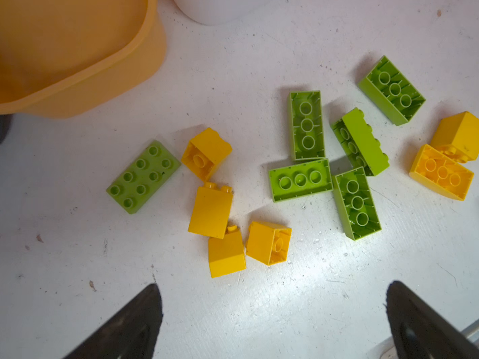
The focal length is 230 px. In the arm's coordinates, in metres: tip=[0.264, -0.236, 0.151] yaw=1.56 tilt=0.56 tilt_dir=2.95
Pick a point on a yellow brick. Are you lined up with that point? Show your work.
Yellow brick: at (268, 243)
Spot straight below the gripper: (253, 238)
Gap right in the picture ≈ 0.013 m
Gap up in the picture ≈ -0.003 m
Picture right, in the arm's axes = (cos(yaw), sin(yaw)) = (cos(1.56), sin(1.56)) = (0.011, 1.000)
Picture up, in the arm's axes = (-sin(yaw), cos(yaw)) = (-1.000, 0.011)
Move = gap right · picture right + gap up · picture up = 0.013 · (0.011, 1.000) + (-0.003) · (-1.000, 0.011) = (0.003, 0.013) m
New position = tip + move = (0.264, -0.236) + (0.003, 0.013) = (0.267, -0.223) m
Distance to move = √(0.003² + 0.013²) = 0.013 m
Lined up (within 0.02 m)? 0.013 < 0.02, so yes
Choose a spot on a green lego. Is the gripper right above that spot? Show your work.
Green lego: at (387, 86)
Spot straight below the gripper: (253, 238)
Gap right in the picture ≈ 0.141 m
Gap up in the picture ≈ 0.148 m
Picture right, in the arm's axes = (cos(yaw), sin(yaw)) = (cos(1.56), sin(1.56)) = (0.011, 1.000)
Picture up, in the arm's axes = (-sin(yaw), cos(yaw)) = (-1.000, 0.011)
Move = gap right · picture right + gap up · picture up = 0.141 · (0.011, 1.000) + 0.148 · (-1.000, 0.011) = (-0.146, 0.143) m
New position = tip + move = (0.264, -0.236) + (-0.146, 0.143) = (0.118, -0.093) m
Distance to move = √((-0.146)² + 0.143²) = 0.204 m
Lined up (within 0.02 m)? 0.204 ≥ 0.02, so no
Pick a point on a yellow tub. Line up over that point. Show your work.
Yellow tub: at (55, 40)
Spot straight below the gripper: (253, 238)
Gap right in the picture ≈ -0.191 m
Gap up in the picture ≈ 0.178 m
Picture right, in the arm's axes = (cos(yaw), sin(yaw)) = (cos(1.56), sin(1.56)) = (0.011, 1.000)
Picture up, in the arm's axes = (-sin(yaw), cos(yaw)) = (-1.000, 0.011)
Move = gap right · picture right + gap up · picture up = -0.191 · (0.011, 1.000) + 0.178 · (-1.000, 0.011) = (-0.180, -0.189) m
New position = tip + move = (0.264, -0.236) + (-0.180, -0.189) = (0.084, -0.425) m
Distance to move = √((-0.180)² + (-0.189)²) = 0.261 m
Already lined up (within 0.02 m)? 0.261 ≥ 0.02, so no
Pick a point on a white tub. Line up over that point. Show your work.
White tub: at (212, 2)
Spot straight below the gripper: (253, 238)
Gap right in the picture ≈ -0.038 m
Gap up in the picture ≈ 0.194 m
Picture right, in the arm's axes = (cos(yaw), sin(yaw)) = (cos(1.56), sin(1.56)) = (0.011, 1.000)
Picture up, in the arm's axes = (-sin(yaw), cos(yaw)) = (-1.000, 0.011)
Move = gap right · picture right + gap up · picture up = -0.038 · (0.011, 1.000) + 0.194 · (-1.000, 0.011) = (-0.194, -0.036) m
New position = tip + move = (0.264, -0.236) + (-0.194, -0.036) = (0.070, -0.272) m
Distance to move = √((-0.194)² + (-0.036)²) = 0.197 m
Already lined up (within 0.02 m)? 0.197 ≥ 0.02, so no
